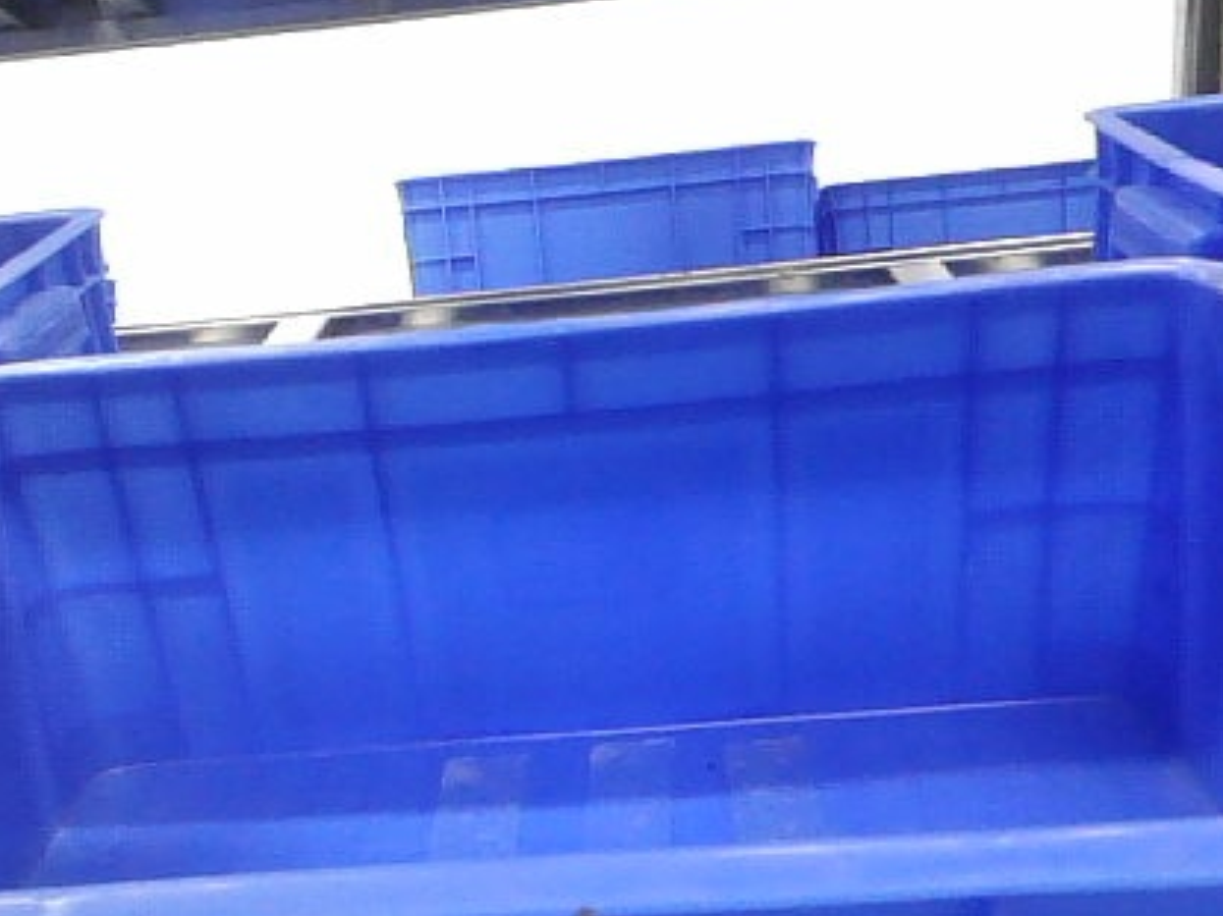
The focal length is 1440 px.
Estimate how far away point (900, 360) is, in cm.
47.8
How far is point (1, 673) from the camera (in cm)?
49.3
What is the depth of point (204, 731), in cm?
54.8
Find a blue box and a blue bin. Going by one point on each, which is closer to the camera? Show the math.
Blue box: pixel (1044, 198), depth ~ 167.7 cm
Blue bin: pixel (723, 204), depth ~ 142.0 cm
Compare the depths: 142.0 < 167.7
Answer: blue bin
